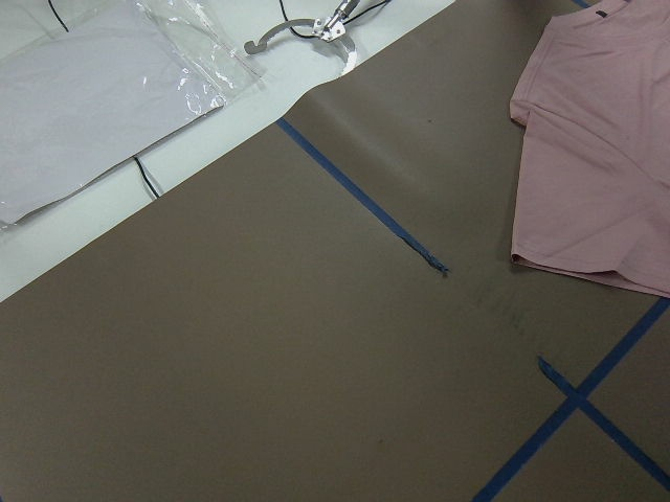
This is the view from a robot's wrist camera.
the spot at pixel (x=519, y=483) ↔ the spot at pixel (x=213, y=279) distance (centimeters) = 30.9
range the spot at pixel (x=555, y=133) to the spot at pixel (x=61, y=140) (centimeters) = 63.1
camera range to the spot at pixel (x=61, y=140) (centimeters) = 67.0
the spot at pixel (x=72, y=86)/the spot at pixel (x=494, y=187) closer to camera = spot at pixel (x=494, y=187)
